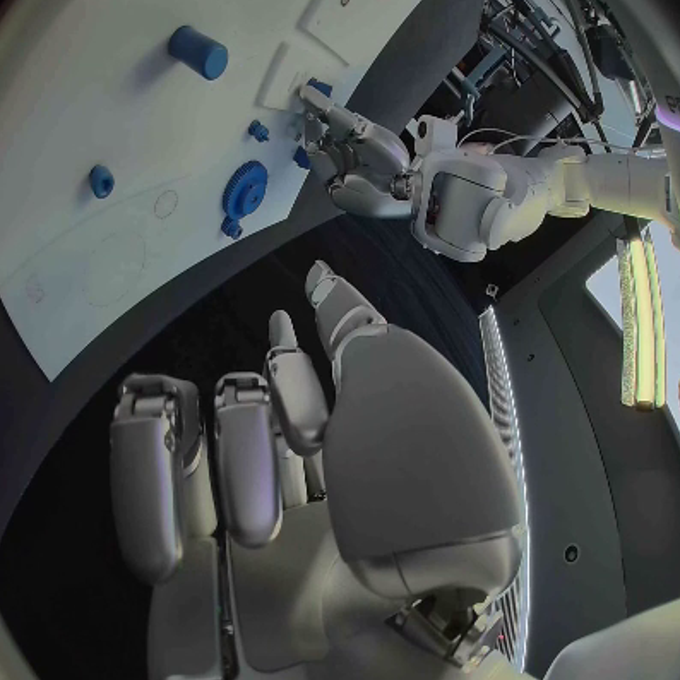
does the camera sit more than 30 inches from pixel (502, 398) yes
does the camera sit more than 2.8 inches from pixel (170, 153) yes
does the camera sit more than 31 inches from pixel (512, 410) yes
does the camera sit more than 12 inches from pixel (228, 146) no
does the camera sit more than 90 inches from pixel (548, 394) no
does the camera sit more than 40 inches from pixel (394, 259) yes
